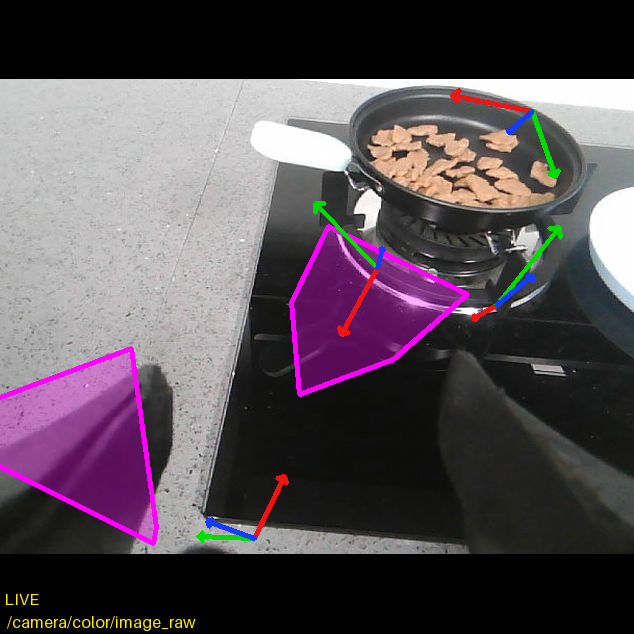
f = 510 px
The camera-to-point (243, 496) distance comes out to 27.7 cm.
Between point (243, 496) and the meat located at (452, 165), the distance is 26.0 cm.
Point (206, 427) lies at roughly 30.5 cm from the camera.
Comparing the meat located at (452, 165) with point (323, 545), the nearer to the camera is point (323, 545).
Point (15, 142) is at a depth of 48.6 cm.
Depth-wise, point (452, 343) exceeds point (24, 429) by 5.1 cm.
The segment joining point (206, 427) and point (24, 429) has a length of 10.2 cm.
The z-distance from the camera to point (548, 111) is 59.3 cm.
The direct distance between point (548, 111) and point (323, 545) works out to 55.5 cm.
